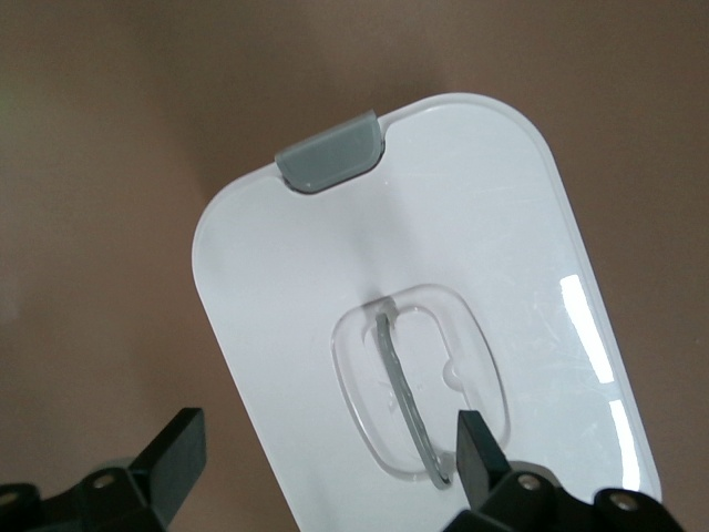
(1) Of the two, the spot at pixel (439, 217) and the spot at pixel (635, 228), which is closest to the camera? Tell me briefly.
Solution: The closer one is the spot at pixel (439, 217).
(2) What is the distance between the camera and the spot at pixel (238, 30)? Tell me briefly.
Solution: Roughly 40.4 cm from the viewpoint.
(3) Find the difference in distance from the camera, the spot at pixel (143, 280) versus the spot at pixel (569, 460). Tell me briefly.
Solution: Close to 18.6 cm.
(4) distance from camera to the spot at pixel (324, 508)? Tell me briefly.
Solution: 29.5 cm from the camera.
